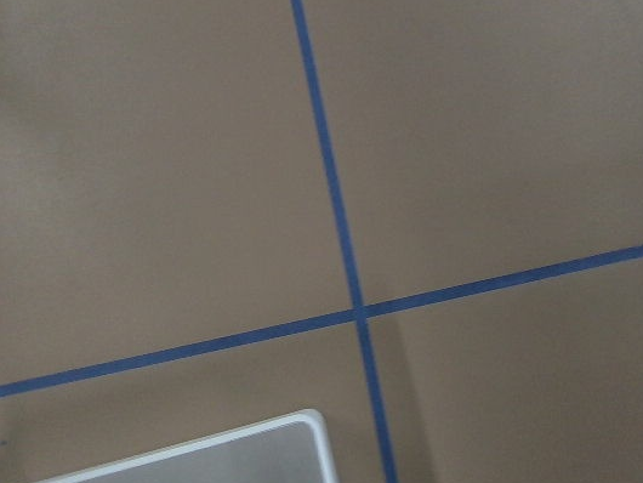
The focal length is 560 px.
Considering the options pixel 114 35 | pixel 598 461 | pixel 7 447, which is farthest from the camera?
pixel 114 35

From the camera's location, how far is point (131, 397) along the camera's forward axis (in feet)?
1.567

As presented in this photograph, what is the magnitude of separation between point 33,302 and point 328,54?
1.124ft

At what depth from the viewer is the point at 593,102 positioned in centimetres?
49.1

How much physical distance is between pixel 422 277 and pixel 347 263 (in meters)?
0.065

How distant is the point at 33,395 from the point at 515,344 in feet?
1.343

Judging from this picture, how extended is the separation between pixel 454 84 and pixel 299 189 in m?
0.167

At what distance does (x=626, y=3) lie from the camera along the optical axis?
0.503m

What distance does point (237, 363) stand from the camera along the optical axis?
476 mm

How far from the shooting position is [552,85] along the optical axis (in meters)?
0.496

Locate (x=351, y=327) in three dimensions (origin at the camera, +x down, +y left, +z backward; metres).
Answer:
(0.072, -0.025, -0.473)

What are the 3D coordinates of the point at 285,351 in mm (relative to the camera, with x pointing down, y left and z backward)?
(93, 30, -475)

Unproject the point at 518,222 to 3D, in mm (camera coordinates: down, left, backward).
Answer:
(-16, -168, -478)

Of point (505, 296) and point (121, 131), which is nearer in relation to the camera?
point (505, 296)

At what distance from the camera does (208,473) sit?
0.460 m

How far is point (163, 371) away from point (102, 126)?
0.751ft

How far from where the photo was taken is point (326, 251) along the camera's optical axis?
486 mm

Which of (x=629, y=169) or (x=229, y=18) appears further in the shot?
(x=229, y=18)

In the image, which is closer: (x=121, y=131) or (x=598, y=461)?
(x=598, y=461)

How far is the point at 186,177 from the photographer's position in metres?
0.506

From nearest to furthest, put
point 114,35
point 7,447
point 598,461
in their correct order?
point 598,461
point 7,447
point 114,35

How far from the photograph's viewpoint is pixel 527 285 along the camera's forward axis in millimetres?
469

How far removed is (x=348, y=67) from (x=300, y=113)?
0.061 meters
